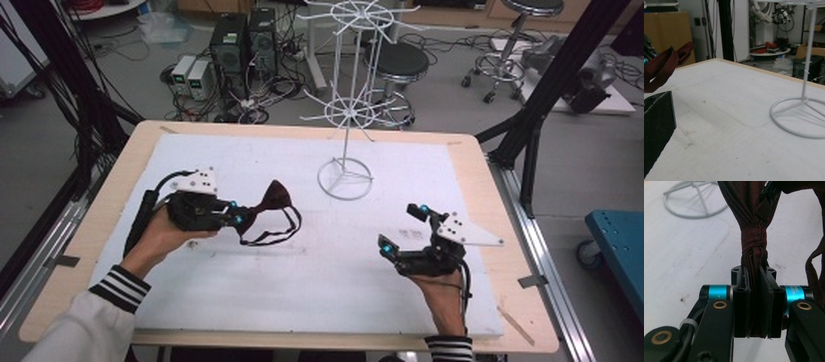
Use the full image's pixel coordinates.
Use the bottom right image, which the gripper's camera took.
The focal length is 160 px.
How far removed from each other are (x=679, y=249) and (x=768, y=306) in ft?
0.720

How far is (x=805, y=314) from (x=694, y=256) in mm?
218

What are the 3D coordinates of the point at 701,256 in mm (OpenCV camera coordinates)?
(-51, -23, 257)

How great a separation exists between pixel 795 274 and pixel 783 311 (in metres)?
0.179

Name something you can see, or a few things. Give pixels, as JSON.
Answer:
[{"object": "bow tie", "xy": [754, 241]}]

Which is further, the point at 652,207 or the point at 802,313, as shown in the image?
the point at 652,207

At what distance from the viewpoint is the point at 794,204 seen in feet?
1.110

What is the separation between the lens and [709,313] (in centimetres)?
6.4

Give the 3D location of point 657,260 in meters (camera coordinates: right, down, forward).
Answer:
(-0.119, -0.017, 0.252)

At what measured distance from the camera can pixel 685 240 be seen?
0.276 meters

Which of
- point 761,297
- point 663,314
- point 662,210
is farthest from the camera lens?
point 662,210

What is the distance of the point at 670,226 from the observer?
29.4cm

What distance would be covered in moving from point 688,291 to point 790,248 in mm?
174

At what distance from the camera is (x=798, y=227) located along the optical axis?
30.1cm

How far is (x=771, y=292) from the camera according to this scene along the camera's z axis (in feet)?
0.248

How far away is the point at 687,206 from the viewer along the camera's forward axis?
1.076ft

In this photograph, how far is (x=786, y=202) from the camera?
342 mm

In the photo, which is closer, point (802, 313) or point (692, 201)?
point (802, 313)
